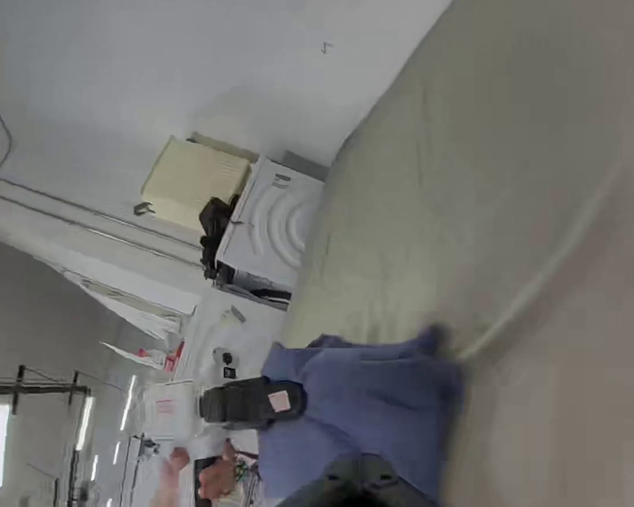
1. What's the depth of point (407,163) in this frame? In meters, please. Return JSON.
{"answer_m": 0.510}
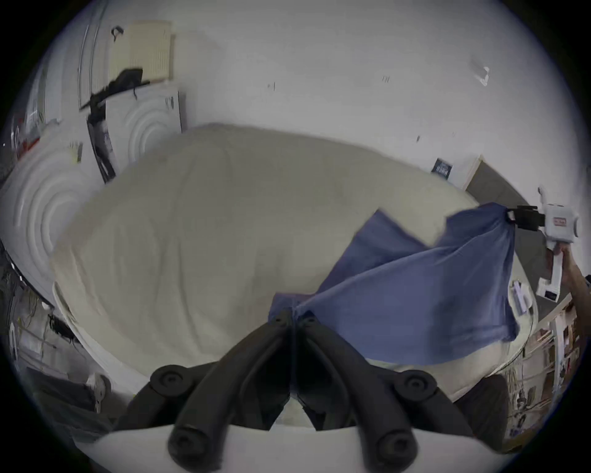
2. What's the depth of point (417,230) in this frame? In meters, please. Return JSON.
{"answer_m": 0.417}
